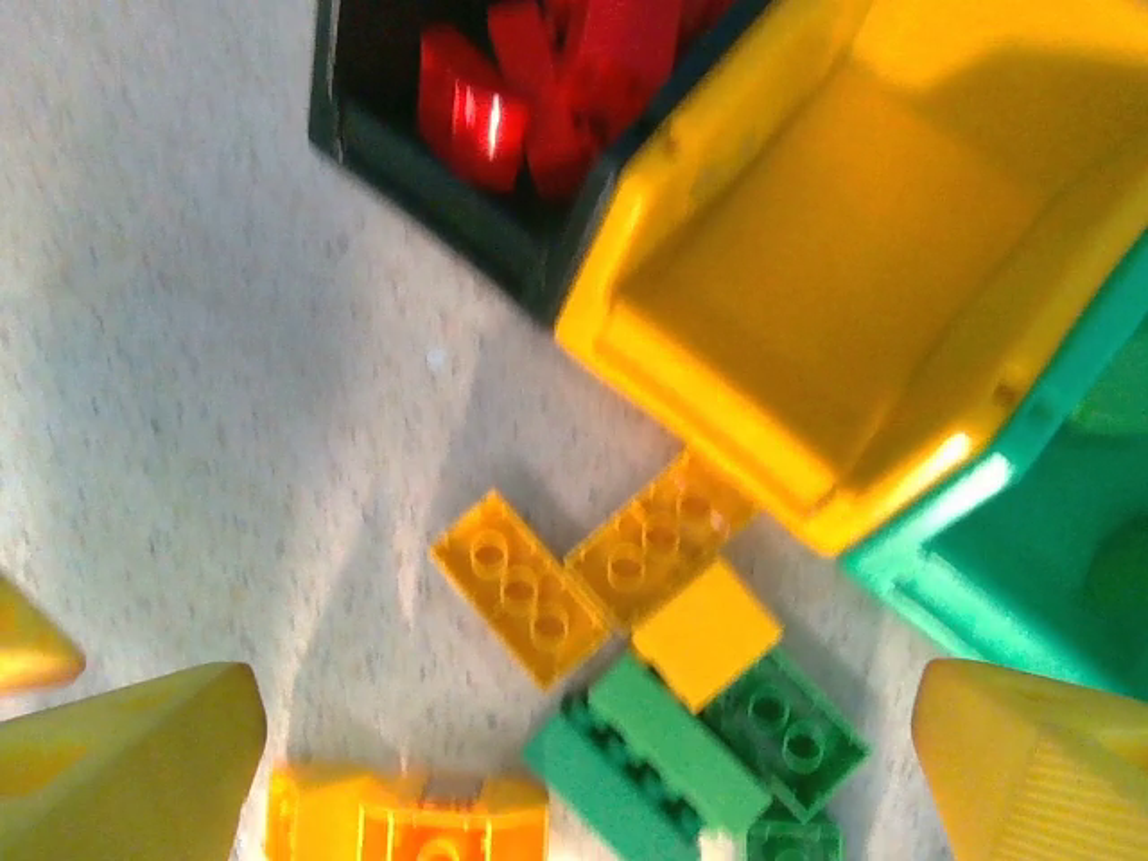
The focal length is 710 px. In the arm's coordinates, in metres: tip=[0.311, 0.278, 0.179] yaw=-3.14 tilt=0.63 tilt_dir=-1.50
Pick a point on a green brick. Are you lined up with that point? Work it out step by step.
Green brick: at (632, 700)
Going straight down, the gripper lands at: (606, 615)
Gap right in the image ≈ 0.008 m
Gap up in the image ≈ -0.027 m
Image right, in the arm's axes = (cos(yaw), sin(yaw)) = (cos(-3.14), sin(-3.14)) = (-1.000, -0.002)
Image up, in the arm's axes = (-sin(yaw), cos(yaw)) = (0.002, -1.000)
Move = gap right × image right + gap up × image up = 0.008 × (-1.000, -0.002) + (-0.027) × (0.002, -1.000) = (-0.008, 0.027) m
Goal = tip + move = (0.311, 0.278) + (-0.008, 0.027) = (0.303, 0.305) m
Distance to move = √((-0.008)² + 0.027²) = 0.028 m
Lined up (within 0.02 m)? 0.028 ≥ 0.02, so no
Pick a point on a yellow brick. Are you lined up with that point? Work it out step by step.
Yellow brick: at (707, 635)
Going straight down, the gripper lands at: (606, 615)
Gap right in the image ≈ 0.032 m
Gap up in the image ≈ -0.006 m
Image right, in the arm's axes = (cos(yaw), sin(yaw)) = (cos(-3.14), sin(-3.14)) = (-1.000, -0.002)
Image up, in the arm's axes = (-sin(yaw), cos(yaw)) = (0.002, -1.000)
Move = gap right × image right + gap up × image up = 0.032 × (-1.000, -0.002) + (-0.006) × (0.002, -1.000) = (-0.032, 0.006) m
Goal = tip + move = (0.311, 0.278) + (-0.032, 0.006) = (0.279, 0.284) m
Distance to move = √((-0.032)² + 0.006²) = 0.033 m
Lined up (within 0.02 m)? 0.033 ≥ 0.02, so no
